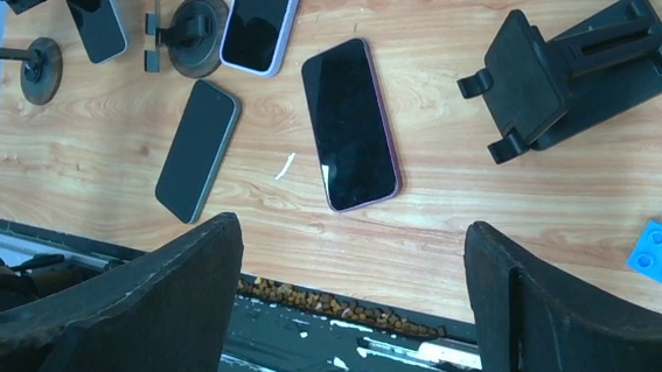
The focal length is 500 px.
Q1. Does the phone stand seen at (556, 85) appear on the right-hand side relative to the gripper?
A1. Yes

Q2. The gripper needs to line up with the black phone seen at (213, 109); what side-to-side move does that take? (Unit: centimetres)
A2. left: 15.9

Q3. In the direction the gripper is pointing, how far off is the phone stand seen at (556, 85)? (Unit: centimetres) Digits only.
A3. 12.8

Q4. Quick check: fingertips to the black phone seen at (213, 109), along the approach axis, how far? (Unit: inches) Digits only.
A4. 11.6

